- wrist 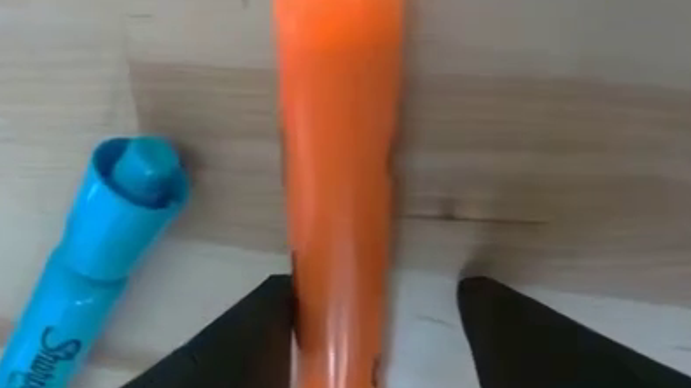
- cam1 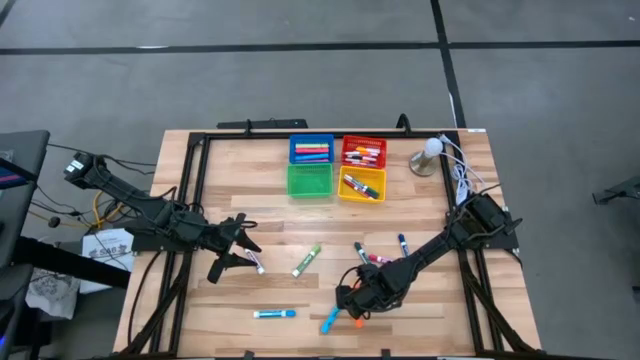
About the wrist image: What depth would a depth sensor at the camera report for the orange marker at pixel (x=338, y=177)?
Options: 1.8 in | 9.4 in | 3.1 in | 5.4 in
3.1 in

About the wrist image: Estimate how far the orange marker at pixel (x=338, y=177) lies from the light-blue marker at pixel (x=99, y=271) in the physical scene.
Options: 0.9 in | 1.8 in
1.8 in

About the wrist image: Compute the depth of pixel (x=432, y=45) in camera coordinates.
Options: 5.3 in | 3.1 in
3.1 in

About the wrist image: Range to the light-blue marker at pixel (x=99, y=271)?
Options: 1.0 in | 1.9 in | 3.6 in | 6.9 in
3.6 in

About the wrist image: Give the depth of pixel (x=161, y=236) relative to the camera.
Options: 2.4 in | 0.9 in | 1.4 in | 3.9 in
3.9 in

